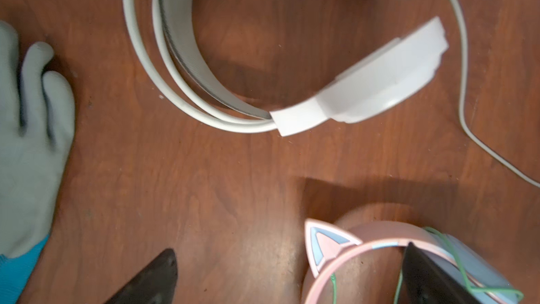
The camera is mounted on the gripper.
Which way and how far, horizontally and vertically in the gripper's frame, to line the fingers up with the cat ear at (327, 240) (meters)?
0.034 meters to the right, 0.089 meters down
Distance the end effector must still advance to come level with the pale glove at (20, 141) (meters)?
0.102 meters
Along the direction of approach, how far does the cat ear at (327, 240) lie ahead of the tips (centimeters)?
7.9 centimeters
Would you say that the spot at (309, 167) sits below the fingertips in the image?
no
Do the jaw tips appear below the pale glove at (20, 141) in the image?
yes
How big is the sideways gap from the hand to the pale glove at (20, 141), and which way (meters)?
0.217 meters to the left
